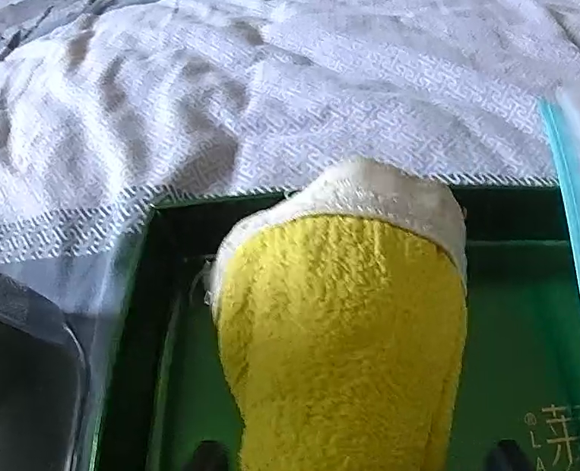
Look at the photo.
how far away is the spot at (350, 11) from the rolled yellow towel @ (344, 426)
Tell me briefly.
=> Estimated: 33.9 centimeters.
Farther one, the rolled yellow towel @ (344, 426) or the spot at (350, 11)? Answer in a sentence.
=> The spot at (350, 11) is the farther one.
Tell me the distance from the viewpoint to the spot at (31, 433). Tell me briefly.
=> Roughly 13.9 centimeters.
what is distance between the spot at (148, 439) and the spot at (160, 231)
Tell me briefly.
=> Somewhere around 7.9 centimeters.
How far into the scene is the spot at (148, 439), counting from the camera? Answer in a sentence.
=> The spot at (148, 439) sits about 14.7 centimeters away.
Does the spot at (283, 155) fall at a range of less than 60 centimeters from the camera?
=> Yes.
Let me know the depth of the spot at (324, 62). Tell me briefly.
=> Looks like 29.0 centimeters.
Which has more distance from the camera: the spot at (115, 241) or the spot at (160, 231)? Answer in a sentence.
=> The spot at (115, 241) is deeper.
